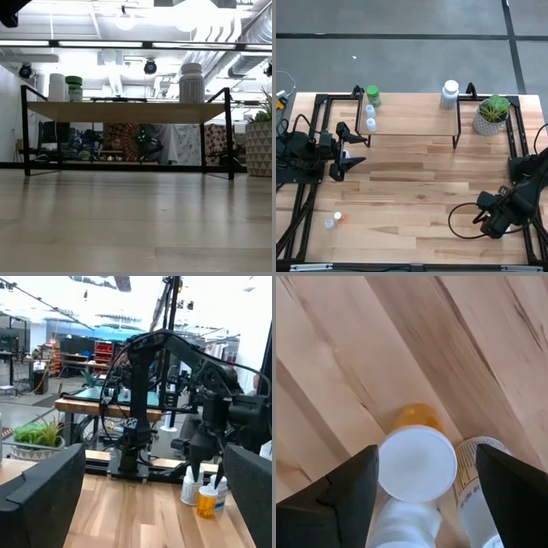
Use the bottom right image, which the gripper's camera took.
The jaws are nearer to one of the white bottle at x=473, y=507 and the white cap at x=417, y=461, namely the white cap.
